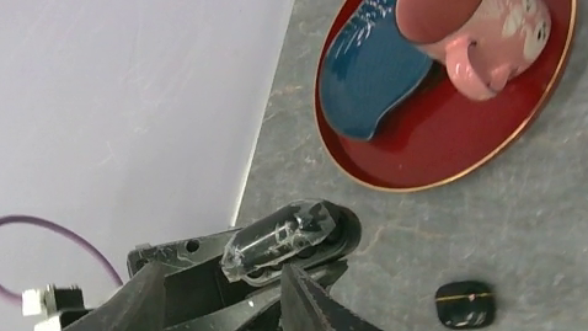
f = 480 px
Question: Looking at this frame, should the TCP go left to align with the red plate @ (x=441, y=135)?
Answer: nope

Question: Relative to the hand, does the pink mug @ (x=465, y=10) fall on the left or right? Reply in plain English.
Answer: From the hand's current position, the pink mug @ (x=465, y=10) is to the right.

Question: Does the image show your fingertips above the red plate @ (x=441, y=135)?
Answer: Nope.

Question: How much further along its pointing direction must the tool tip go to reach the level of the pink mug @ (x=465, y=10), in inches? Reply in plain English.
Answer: Measured along the approach axis, the fingertips are short of the pink mug @ (x=465, y=10) by 10.9 in.

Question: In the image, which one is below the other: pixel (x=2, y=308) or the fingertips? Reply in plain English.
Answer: Pixel (x=2, y=308) appears below the fingertips in the image.

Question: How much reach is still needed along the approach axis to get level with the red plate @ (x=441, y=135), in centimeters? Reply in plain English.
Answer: Counting only the direction the gripper points, the red plate @ (x=441, y=135) is ahead of the jaw tips by 30.1 cm.

